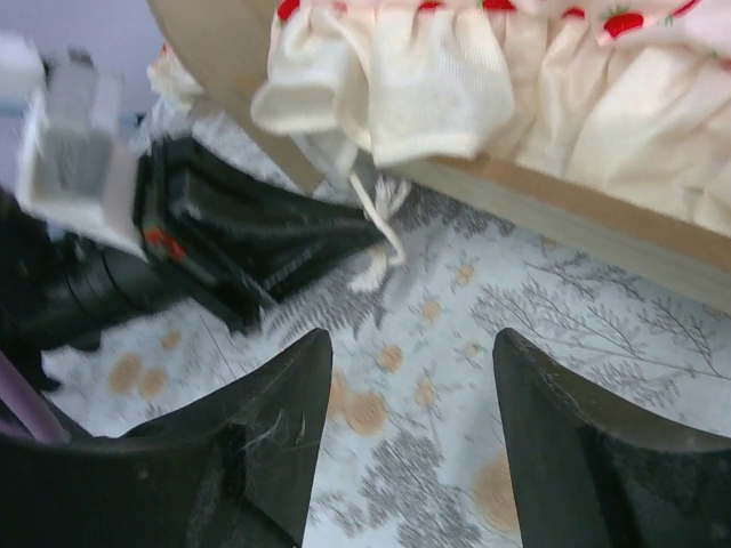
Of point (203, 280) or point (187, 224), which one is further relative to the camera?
point (203, 280)

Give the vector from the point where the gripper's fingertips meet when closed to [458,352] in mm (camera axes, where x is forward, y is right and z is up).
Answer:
(167, 46, -31)

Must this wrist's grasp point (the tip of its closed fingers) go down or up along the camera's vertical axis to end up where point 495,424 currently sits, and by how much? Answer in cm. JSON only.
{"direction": "down", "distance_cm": 6.8}

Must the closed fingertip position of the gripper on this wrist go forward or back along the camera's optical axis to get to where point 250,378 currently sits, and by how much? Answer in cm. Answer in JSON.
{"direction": "back", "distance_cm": 4.3}

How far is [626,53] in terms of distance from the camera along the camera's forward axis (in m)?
0.20

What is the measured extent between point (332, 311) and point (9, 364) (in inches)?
7.66

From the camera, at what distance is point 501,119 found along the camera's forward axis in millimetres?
212

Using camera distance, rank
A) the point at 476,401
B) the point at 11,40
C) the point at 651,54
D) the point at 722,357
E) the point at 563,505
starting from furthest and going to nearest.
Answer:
1. the point at 476,401
2. the point at 722,357
3. the point at 11,40
4. the point at 651,54
5. the point at 563,505

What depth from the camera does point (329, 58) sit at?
24.6cm

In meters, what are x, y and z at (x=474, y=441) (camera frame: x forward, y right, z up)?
(0.284, 0.064, -0.099)

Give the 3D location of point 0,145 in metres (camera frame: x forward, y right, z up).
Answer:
(0.593, -0.406, 0.143)

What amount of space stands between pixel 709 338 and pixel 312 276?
226 mm

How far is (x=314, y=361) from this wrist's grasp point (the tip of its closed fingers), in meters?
0.04

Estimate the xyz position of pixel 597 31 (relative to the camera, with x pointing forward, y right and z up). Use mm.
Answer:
(209, 103, 108)

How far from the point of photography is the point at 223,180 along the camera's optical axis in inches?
10.21

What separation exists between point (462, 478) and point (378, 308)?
0.13 m

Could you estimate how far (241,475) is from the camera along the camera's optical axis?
0.08 m

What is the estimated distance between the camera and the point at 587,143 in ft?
0.66

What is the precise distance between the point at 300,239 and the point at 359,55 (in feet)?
0.33

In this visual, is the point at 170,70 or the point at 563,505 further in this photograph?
the point at 170,70

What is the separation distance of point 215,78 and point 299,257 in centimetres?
15.3

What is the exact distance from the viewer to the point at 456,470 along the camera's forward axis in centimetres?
28.2

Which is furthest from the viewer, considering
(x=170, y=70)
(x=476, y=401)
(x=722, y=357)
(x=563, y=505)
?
(x=170, y=70)

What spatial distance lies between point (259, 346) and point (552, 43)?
11.64 inches

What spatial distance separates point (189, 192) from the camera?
0.23 meters

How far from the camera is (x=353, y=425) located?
1.075 ft
